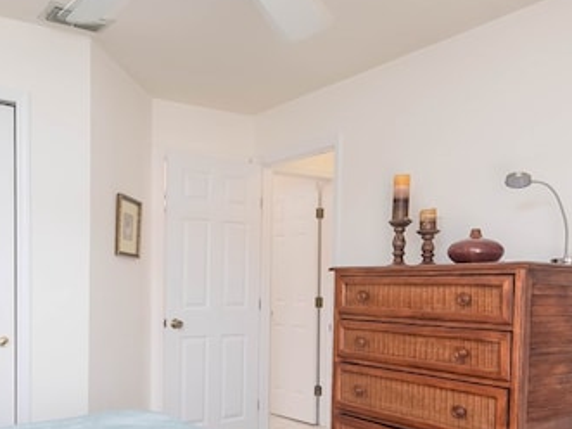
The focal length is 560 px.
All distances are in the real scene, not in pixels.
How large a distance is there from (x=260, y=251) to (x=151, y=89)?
1434 mm

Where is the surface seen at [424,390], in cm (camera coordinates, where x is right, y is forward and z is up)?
(58, 242, -75)

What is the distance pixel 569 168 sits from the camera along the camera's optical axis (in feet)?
8.56

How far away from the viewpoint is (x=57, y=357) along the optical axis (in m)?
2.72

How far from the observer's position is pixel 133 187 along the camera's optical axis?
357 centimetres

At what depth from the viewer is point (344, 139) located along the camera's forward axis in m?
3.65

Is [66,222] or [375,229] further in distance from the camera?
[375,229]

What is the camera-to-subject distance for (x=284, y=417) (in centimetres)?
500

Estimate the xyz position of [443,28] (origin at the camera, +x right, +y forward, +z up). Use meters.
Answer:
(0.75, 2.97, 0.90)

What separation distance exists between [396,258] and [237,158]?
72.4 inches

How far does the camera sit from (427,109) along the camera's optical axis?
3193 millimetres

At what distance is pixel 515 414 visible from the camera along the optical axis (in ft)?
6.94

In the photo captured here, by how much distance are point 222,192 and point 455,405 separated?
236cm

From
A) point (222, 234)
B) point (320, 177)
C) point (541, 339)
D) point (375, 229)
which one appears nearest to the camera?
point (541, 339)

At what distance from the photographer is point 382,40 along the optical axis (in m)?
3.08

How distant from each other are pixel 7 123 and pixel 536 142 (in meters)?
2.52

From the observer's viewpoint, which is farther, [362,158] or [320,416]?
[320,416]

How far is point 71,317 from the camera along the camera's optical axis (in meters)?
2.79

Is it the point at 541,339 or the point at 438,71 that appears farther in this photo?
the point at 438,71

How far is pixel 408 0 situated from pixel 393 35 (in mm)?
372

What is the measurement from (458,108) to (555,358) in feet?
4.42

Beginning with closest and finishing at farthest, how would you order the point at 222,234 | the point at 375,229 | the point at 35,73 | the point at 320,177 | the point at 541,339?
the point at 541,339 → the point at 35,73 → the point at 375,229 → the point at 222,234 → the point at 320,177

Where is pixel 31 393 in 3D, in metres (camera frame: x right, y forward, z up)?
(-1.27, 2.62, -0.89)
